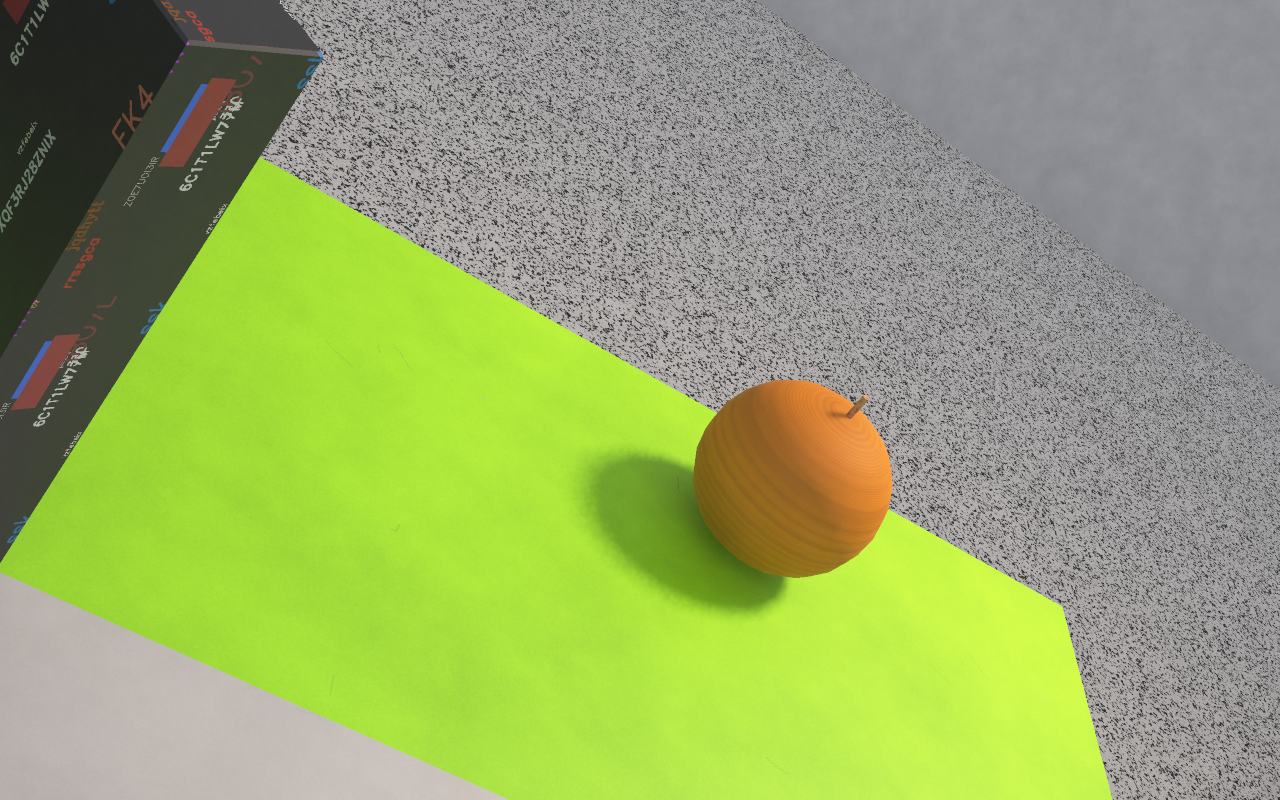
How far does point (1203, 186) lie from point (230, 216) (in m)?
3.071

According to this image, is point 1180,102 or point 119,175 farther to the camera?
point 1180,102

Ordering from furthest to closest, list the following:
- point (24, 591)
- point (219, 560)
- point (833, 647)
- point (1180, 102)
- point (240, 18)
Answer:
point (1180, 102), point (833, 647), point (219, 560), point (24, 591), point (240, 18)

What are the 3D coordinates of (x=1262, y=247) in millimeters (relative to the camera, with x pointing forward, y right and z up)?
(3550, 1125, 276)

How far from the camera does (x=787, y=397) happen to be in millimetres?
697

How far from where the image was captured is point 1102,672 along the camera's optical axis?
244.8 centimetres

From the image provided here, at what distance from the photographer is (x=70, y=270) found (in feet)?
1.392

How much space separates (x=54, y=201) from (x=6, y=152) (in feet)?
0.063

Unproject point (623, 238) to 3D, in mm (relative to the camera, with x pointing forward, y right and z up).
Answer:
(2516, -21, 207)

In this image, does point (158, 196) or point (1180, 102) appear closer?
point (158, 196)

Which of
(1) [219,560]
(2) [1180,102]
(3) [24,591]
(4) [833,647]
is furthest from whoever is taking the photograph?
(2) [1180,102]

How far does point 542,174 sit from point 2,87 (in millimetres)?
2095

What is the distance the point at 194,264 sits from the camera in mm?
652

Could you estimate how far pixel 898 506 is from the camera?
2440 mm

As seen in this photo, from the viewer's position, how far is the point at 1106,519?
9.140ft

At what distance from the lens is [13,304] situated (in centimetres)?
42.9

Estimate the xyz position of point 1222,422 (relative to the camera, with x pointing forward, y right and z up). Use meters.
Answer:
(3.361, 0.997, -0.038)

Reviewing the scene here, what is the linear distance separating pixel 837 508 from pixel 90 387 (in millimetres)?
299

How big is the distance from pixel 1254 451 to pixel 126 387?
3.017 m

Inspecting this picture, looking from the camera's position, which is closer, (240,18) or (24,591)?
(240,18)

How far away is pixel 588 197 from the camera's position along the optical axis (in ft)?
8.332

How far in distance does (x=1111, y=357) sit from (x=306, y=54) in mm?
2975

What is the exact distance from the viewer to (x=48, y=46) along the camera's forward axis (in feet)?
1.363
